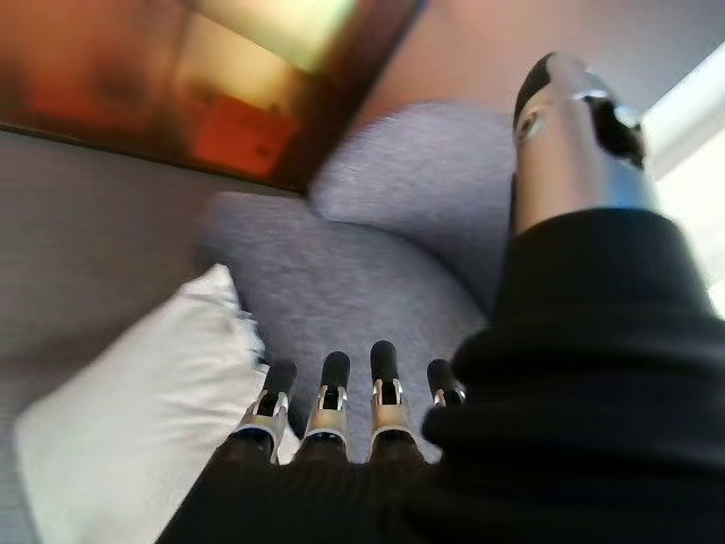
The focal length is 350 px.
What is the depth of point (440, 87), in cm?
106.5
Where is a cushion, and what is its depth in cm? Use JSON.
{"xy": [114, 448], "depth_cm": 38.3}
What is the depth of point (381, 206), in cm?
72.1
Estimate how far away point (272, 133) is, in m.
1.191
